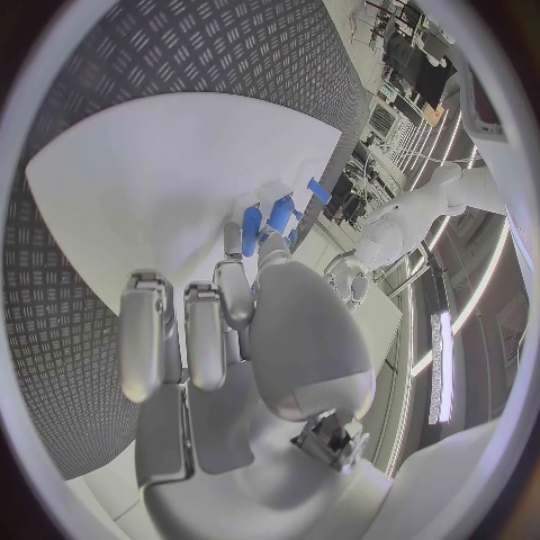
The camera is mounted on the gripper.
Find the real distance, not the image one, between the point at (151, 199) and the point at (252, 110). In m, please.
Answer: 0.077
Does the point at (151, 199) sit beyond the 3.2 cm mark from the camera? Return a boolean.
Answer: True
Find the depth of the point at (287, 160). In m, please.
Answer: 0.149
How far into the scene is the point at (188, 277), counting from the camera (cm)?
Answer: 12.7
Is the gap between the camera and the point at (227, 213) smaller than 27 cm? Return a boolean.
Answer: True
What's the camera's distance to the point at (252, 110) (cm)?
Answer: 7.9
